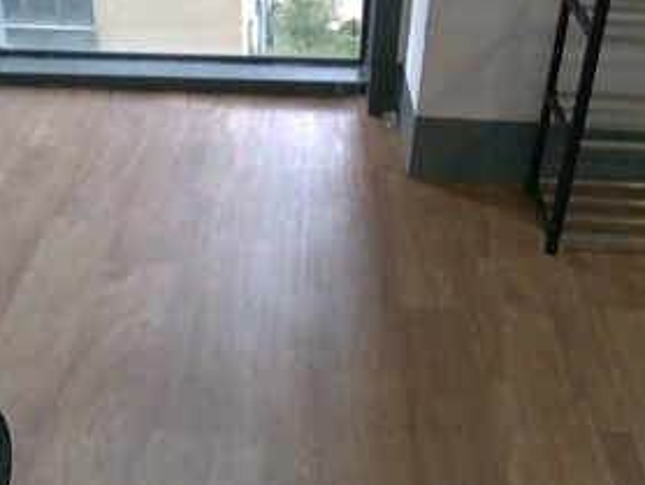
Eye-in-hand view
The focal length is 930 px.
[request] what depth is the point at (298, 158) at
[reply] ~147.6cm
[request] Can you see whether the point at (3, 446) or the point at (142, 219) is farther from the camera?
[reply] the point at (142, 219)
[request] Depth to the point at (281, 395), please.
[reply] ~100.6cm
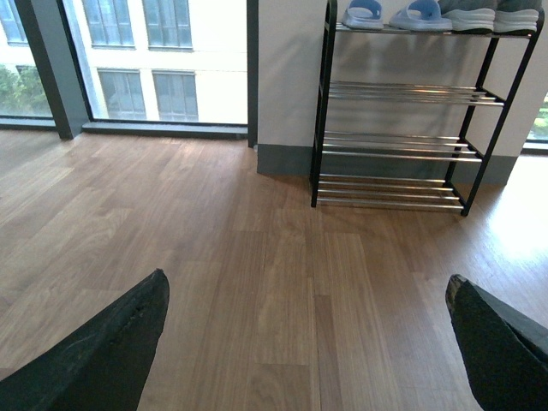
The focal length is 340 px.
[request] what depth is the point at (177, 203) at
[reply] ~109.2cm
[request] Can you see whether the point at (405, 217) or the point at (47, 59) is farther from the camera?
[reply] the point at (47, 59)
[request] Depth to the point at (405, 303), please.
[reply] ~74.8cm
